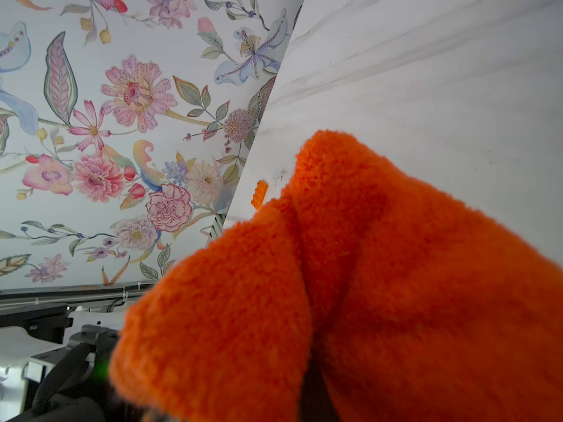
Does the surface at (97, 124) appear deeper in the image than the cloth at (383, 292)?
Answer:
yep
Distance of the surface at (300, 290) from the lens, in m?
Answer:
The camera is 0.067 metres from the surface at (300, 290).
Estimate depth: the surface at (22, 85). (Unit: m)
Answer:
Close to 0.433 metres.
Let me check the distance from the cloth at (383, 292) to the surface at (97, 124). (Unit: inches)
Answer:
My estimate is 26.5 inches.
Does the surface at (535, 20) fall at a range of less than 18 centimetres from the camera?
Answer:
nope
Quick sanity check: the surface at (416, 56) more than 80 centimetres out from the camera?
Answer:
nope
